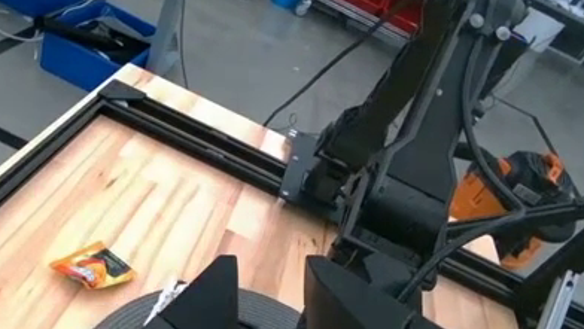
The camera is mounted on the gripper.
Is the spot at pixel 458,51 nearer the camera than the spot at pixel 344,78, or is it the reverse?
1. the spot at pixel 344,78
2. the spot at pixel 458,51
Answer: 2
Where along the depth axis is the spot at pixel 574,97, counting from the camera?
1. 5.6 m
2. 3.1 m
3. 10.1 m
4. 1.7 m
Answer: 1
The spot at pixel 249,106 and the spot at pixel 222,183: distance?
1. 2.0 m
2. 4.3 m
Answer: 1
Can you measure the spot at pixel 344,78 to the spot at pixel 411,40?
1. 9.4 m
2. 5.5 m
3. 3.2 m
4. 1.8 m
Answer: 3
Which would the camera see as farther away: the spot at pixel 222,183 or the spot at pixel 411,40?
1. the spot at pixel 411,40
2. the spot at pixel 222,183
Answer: 2
